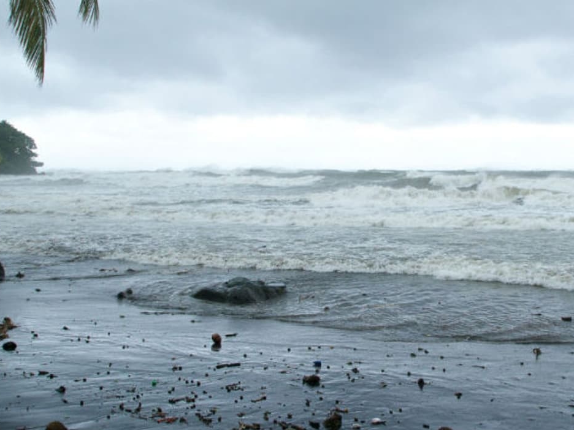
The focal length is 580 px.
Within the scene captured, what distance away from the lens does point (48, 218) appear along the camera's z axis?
20108 mm

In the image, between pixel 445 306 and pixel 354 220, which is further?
pixel 354 220

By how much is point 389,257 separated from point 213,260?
11.6ft

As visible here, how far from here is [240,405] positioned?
425 cm

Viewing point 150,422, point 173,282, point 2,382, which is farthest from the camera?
point 173,282

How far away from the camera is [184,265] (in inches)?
455

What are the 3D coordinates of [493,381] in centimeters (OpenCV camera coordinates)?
(176, 142, 495)

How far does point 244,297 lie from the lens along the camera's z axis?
8272mm

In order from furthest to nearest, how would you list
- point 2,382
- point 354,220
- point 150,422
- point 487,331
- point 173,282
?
point 354,220 → point 173,282 → point 487,331 → point 2,382 → point 150,422

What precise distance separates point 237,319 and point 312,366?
228 cm

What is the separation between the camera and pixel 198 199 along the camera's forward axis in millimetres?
29475

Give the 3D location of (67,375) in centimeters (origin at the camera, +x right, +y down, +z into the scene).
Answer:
(-183, 134, 484)

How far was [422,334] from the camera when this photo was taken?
667 centimetres

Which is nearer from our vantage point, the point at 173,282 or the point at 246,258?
the point at 173,282

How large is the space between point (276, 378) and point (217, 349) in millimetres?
1097

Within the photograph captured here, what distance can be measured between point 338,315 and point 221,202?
66.4 feet

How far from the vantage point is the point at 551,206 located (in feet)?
74.4

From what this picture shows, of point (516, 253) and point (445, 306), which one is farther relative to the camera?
point (516, 253)

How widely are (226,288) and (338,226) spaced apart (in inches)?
341

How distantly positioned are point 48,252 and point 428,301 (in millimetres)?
8893

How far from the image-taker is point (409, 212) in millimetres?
20587

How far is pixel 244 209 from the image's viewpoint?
22684 mm

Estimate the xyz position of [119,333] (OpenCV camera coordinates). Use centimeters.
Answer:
(-185, 131, 638)
